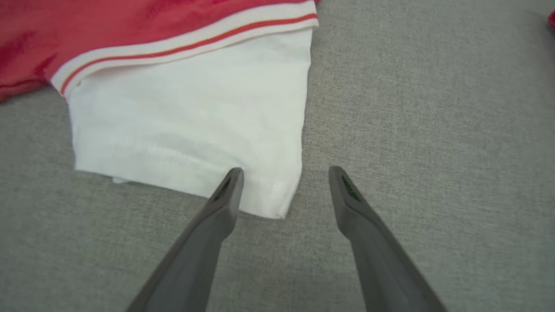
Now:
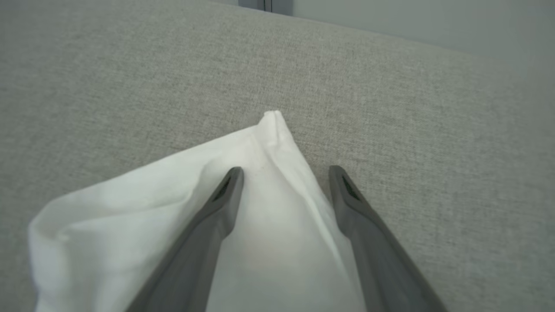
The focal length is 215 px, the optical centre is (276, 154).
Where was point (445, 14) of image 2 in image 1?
out of view
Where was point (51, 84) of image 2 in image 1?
out of view
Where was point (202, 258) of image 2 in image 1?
on the gripper
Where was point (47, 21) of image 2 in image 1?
out of view
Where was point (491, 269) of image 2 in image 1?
out of view
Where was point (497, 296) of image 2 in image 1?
out of view
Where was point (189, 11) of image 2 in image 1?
out of view
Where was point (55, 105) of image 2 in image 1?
out of view
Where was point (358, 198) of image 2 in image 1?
on the gripper
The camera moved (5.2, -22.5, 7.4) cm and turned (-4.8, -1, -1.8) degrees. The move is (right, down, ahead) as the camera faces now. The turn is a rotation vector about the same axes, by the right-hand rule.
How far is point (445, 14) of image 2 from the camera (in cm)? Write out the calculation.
Same point in image 1: out of view, so can't triangulate
Depth ~ 35.1 cm
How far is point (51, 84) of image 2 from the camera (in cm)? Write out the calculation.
Same point in image 1: out of view, so can't triangulate
Depth ~ 11.4 cm
